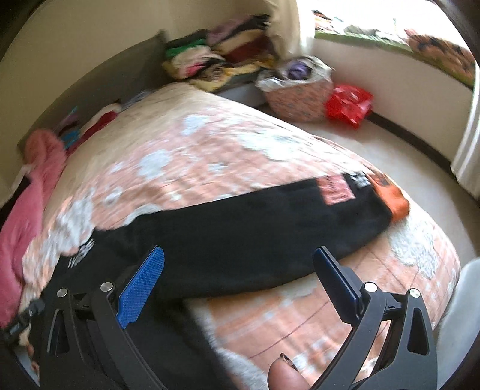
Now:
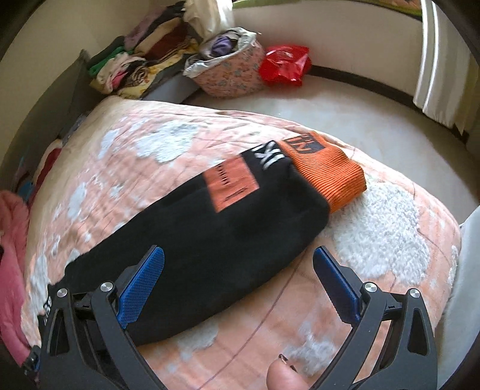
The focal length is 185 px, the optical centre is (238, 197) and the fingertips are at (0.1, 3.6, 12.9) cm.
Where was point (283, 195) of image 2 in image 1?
[367, 205]
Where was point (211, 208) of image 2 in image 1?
[322, 201]
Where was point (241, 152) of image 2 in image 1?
[341, 173]
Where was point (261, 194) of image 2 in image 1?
[356, 201]
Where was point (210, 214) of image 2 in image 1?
[322, 205]
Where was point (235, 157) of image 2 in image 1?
[338, 175]
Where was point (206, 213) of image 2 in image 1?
[318, 204]
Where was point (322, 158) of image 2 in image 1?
[390, 191]
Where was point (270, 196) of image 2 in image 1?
[361, 204]
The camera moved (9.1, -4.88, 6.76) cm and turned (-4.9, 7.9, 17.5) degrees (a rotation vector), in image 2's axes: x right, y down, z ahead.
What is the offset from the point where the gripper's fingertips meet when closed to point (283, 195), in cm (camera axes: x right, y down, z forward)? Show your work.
In image 1: (367, 205)
Lens distortion: too large to triangulate
Depth by eye ≈ 13.5 cm
Right of the camera = (x - centre x) × depth / focal length = (283 - 238) × 13.5 / 185 = 3.3 cm
Down from the camera = (y - centre y) × depth / focal length = (195 - 197) × 13.5 / 185 = -0.1 cm
Offset = (right, down, depth) - fingertips = (3.3, -0.1, 13.5) - (0.1, 3.6, 12.9) = (3.2, -3.7, 0.6) cm
Between the fingers? no
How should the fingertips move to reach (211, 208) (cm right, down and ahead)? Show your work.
In image 1: (322, 201)
Lens distortion: too large to triangulate
Depth by eye ≈ 15.3 cm
Right of the camera = (x - centre x) × depth / focal length = (211 - 238) × 15.3 / 185 = -2.2 cm
Down from the camera = (y - centre y) × depth / focal length = (208 - 197) × 15.3 / 185 = 0.9 cm
Offset = (right, down, depth) - fingertips = (-2.2, 0.9, 15.3) - (0.1, 3.6, 12.9) = (-2.3, -2.7, 2.4) cm
Between the fingers? no
